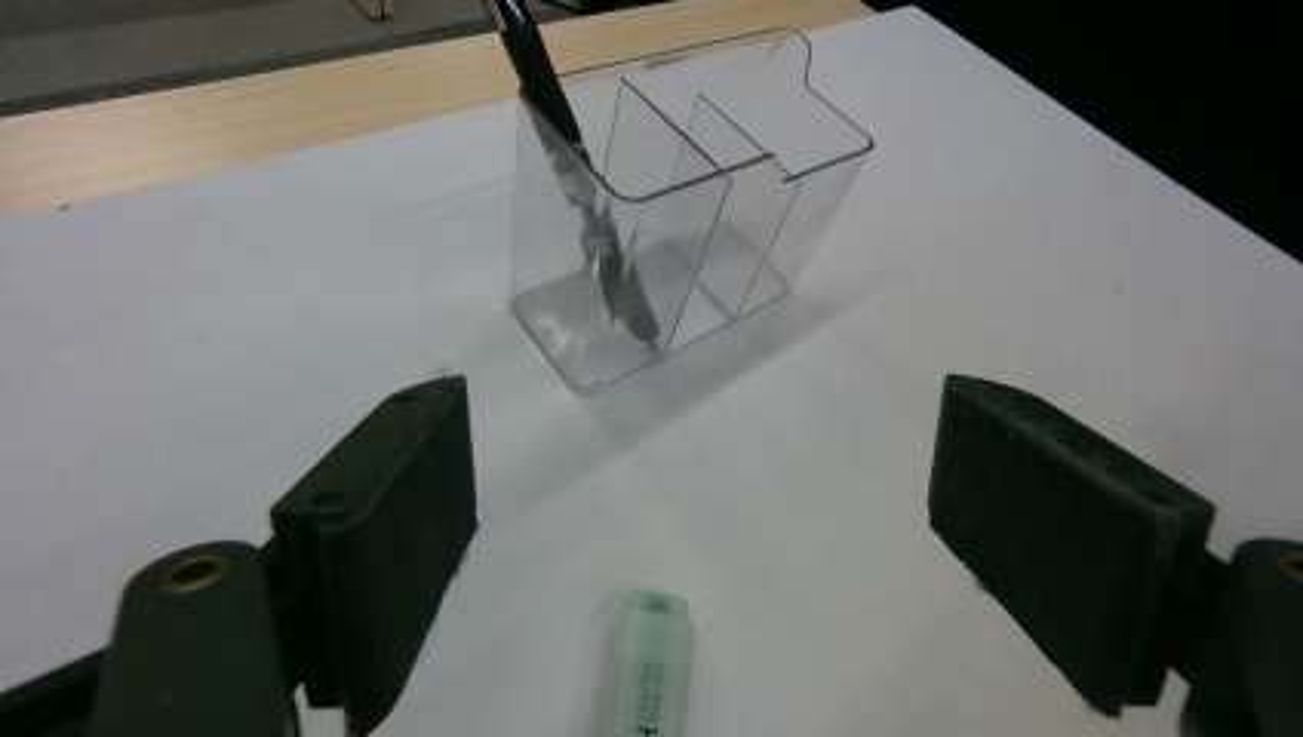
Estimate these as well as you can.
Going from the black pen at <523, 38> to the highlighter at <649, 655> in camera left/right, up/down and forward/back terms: 3.7 cm right, 18.2 cm down and 0.7 cm forward.
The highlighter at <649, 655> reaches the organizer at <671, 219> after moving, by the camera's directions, 0.7 cm right, 13.2 cm up and 0.6 cm forward.
